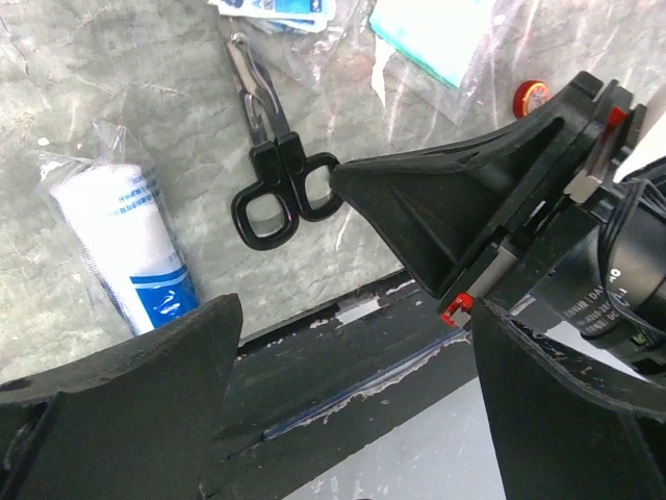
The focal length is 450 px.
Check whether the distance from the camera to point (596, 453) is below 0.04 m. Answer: No
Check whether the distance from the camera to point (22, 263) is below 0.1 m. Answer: No
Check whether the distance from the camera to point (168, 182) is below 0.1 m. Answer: No
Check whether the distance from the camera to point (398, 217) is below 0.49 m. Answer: Yes
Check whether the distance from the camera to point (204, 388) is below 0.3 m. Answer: Yes
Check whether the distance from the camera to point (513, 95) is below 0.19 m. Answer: No
